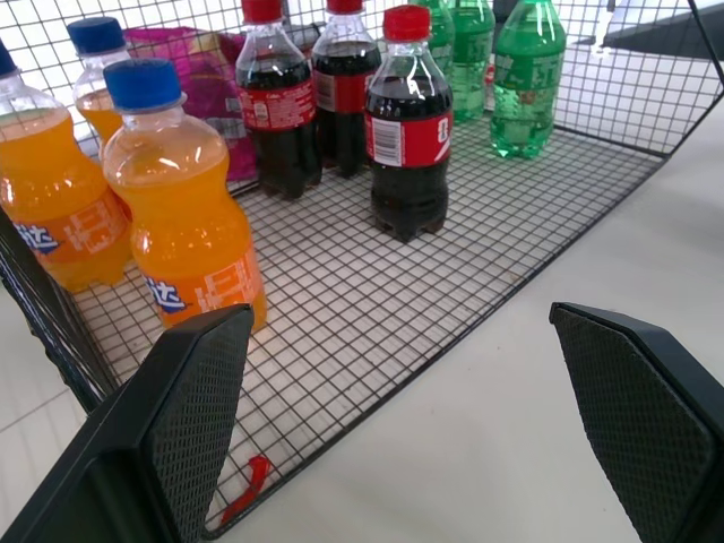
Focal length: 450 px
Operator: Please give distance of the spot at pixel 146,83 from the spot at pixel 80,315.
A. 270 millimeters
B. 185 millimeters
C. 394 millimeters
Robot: B
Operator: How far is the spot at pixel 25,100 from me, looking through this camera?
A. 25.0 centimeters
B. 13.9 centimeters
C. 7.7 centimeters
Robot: A
